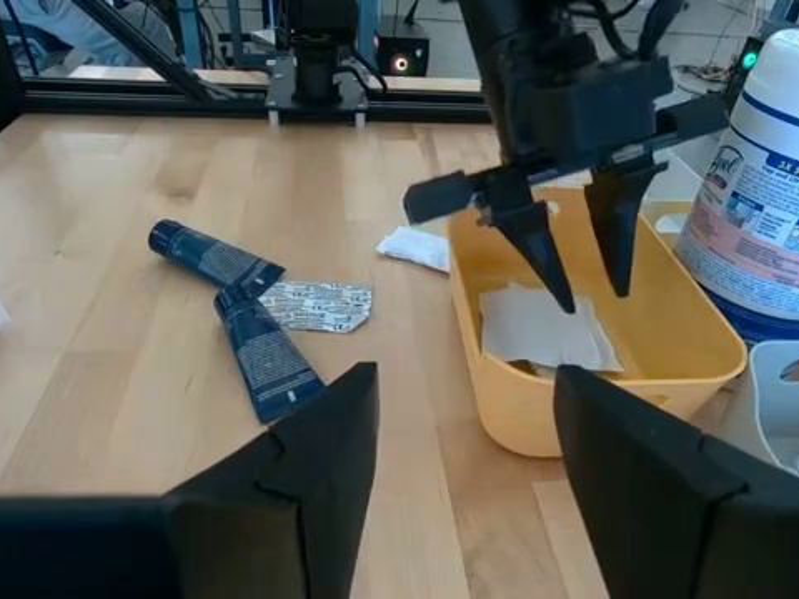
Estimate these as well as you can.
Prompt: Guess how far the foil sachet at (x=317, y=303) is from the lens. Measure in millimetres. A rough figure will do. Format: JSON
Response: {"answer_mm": 407}

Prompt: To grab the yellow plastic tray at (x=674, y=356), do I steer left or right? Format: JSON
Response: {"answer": "right"}

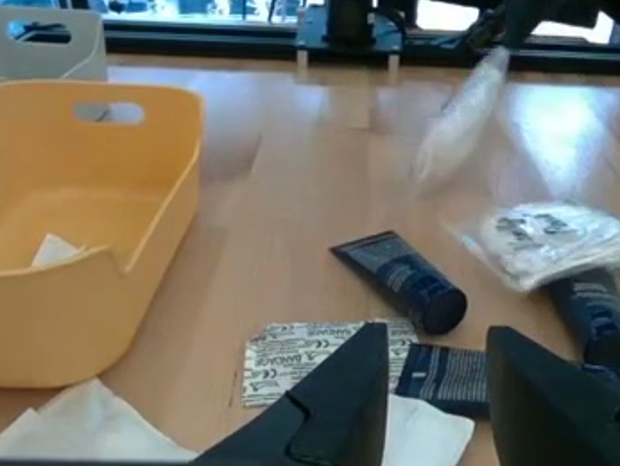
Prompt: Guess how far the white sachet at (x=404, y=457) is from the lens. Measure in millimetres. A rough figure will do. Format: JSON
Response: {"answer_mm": 245}

